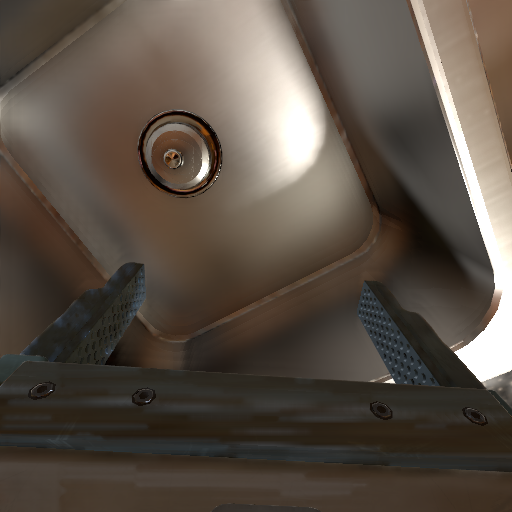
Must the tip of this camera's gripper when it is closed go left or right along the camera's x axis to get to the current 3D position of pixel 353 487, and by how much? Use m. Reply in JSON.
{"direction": "right", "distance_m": 0.017}

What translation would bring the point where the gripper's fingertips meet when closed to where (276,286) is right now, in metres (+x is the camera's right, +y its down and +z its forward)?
(0.027, 0.022, 0.237)

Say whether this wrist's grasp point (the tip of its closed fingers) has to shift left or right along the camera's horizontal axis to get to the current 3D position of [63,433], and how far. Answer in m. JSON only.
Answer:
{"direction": "left", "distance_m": 0.034}

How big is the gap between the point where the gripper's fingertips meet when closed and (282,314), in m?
0.212

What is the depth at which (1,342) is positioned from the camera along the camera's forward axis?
25.7 cm

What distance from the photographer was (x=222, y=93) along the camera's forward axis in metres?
0.319

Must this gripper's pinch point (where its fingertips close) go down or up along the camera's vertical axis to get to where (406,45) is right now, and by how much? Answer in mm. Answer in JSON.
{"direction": "up", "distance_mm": 130}

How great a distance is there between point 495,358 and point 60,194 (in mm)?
439

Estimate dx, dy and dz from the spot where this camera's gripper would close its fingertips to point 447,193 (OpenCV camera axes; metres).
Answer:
(0.128, -0.058, 0.046)

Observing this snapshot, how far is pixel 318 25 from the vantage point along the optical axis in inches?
10.17

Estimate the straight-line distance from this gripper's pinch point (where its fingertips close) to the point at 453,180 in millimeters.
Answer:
142

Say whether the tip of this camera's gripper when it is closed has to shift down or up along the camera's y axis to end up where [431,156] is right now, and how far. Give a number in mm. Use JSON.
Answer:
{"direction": "up", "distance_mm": 81}

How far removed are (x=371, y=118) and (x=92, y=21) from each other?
0.893 feet

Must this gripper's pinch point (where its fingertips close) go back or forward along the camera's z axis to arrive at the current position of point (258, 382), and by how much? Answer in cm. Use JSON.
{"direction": "back", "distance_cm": 9.1}

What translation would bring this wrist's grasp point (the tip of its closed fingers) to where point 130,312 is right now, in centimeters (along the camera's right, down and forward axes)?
(-5.5, 0.8, -2.2)

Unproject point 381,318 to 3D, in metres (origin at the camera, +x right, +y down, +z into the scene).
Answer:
(0.055, 0.027, 0.138)

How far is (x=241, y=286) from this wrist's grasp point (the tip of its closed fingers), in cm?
23.9

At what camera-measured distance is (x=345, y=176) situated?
1.145ft

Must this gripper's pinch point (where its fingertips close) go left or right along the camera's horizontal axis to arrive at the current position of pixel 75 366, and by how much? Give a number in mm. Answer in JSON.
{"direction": "left", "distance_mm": 40}

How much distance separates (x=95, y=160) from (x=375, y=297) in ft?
1.073
